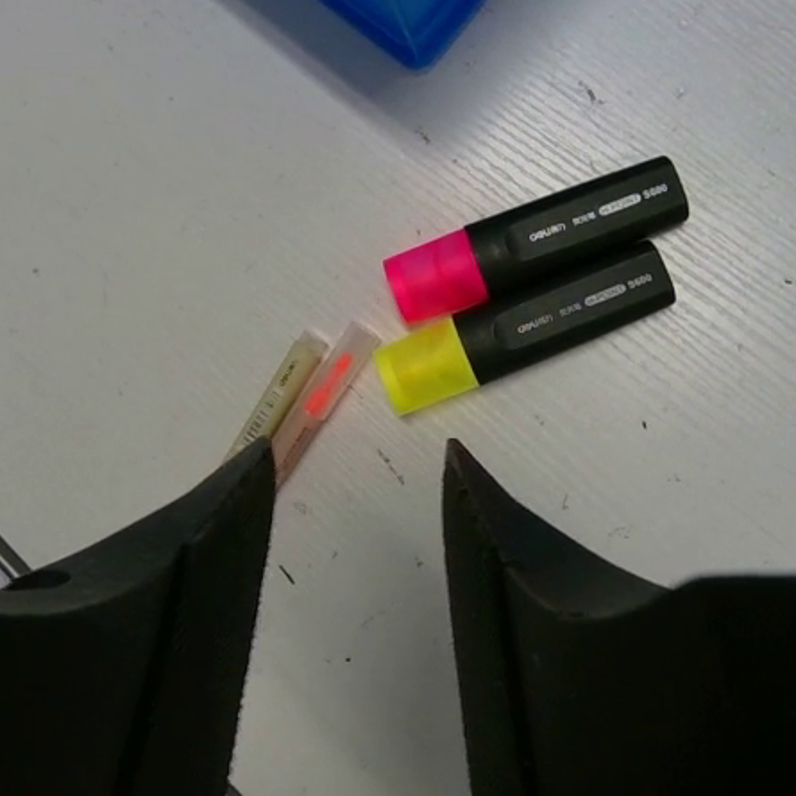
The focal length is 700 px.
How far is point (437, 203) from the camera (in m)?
0.26
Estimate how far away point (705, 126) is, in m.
0.24
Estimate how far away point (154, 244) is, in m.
0.29
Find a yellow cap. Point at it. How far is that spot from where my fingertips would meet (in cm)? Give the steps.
Where the fingertips would meet: at (357, 455), depth ≈ 14.9 cm
Yellow cap: at (424, 367), depth ≈ 24.6 cm
Ahead = object depth - fingertip depth = 24.6 - 14.9 = 9.7 cm
Right of the fingertips ≈ 1.9 cm
Down from the fingertips ≈ -2.0 cm
Total distance = √(ahead² + right² + down²) = √(9.7² + 1.9² + (-2.0)²) = 10.1 cm
